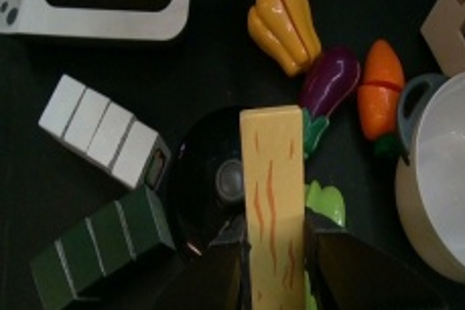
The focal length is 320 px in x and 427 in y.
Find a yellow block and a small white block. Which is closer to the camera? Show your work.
Yellow block: at (271, 136), depth ≈ 11.8 cm
Small white block: at (55, 118), depth ≈ 24.3 cm
Depths: 11.8 < 24.3
Answer: yellow block
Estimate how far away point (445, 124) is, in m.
0.25
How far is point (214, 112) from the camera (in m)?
0.27
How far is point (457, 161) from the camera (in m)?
0.26
